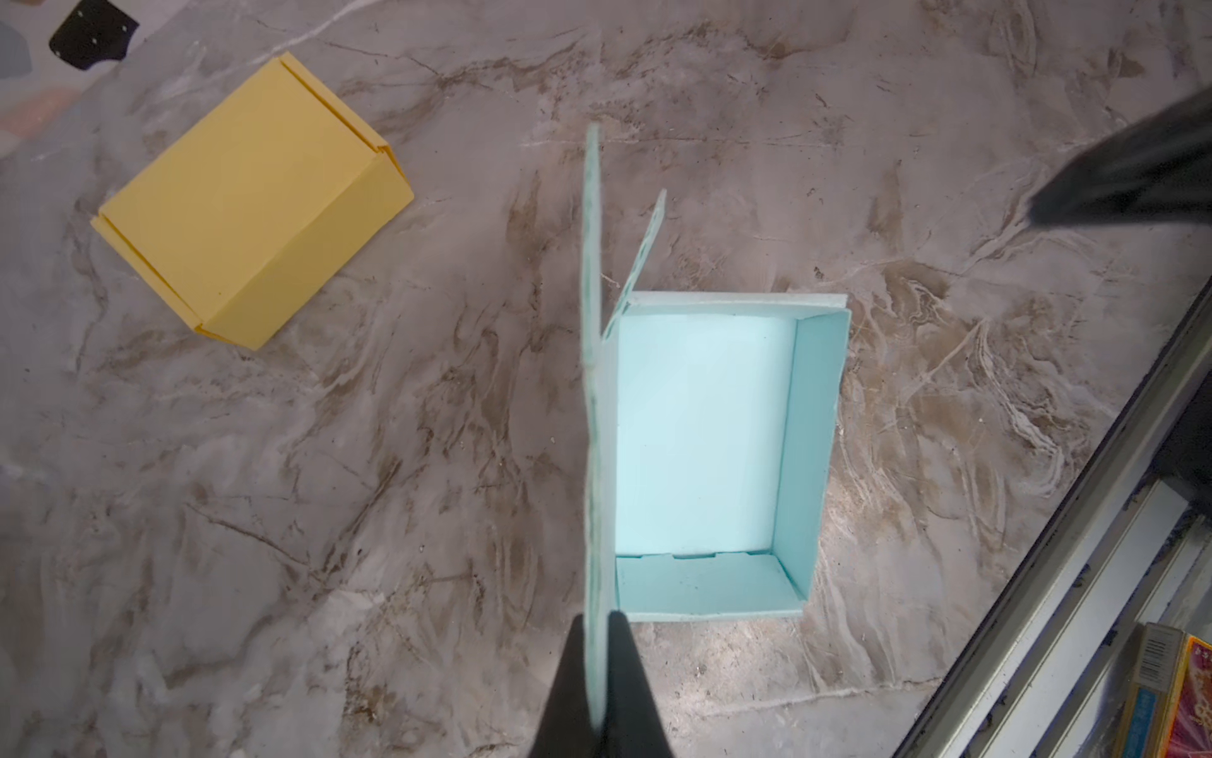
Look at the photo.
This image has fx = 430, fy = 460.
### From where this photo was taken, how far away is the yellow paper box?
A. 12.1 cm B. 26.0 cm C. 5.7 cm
B. 26.0 cm

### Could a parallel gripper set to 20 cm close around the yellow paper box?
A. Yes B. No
A. Yes

